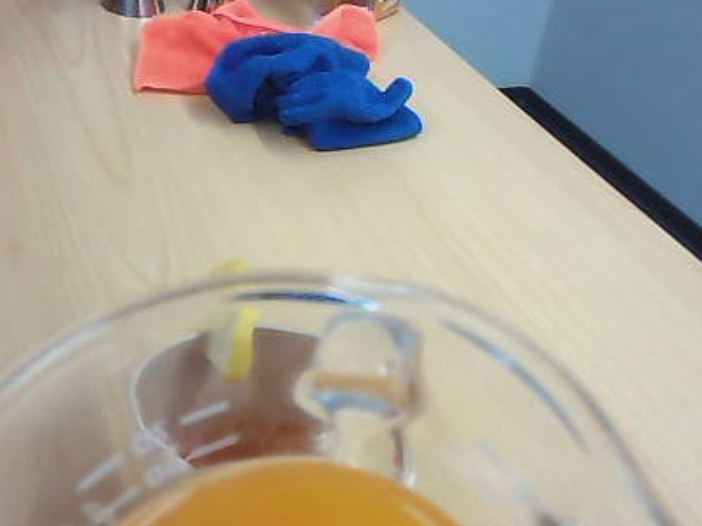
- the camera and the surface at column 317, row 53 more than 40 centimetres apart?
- yep
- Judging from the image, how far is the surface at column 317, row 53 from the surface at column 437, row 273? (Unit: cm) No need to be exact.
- 21 centimetres
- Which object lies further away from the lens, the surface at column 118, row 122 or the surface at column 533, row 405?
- the surface at column 118, row 122
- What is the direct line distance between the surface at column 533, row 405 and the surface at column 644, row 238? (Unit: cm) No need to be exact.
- 22 centimetres
